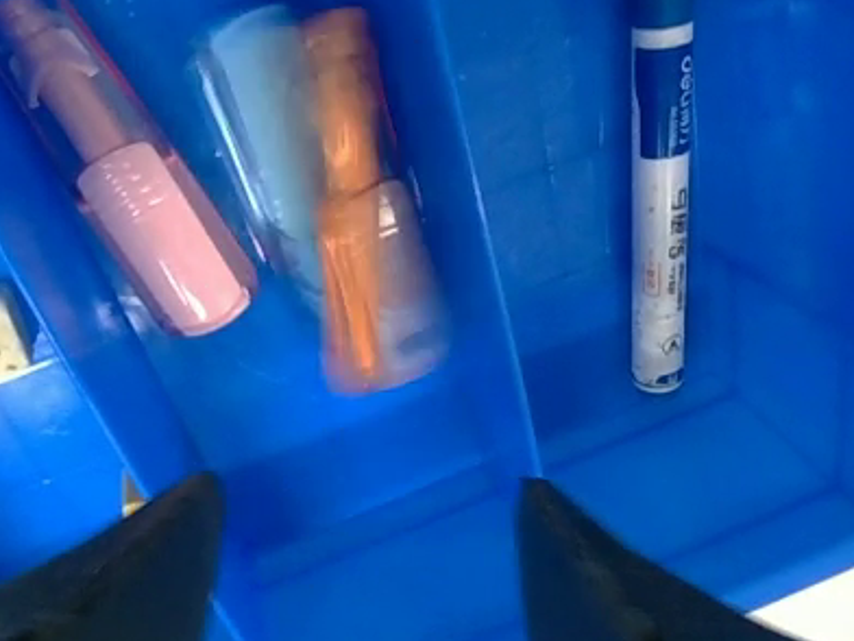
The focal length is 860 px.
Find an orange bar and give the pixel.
(362, 197)
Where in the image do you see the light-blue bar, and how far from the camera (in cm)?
(253, 123), 19 cm
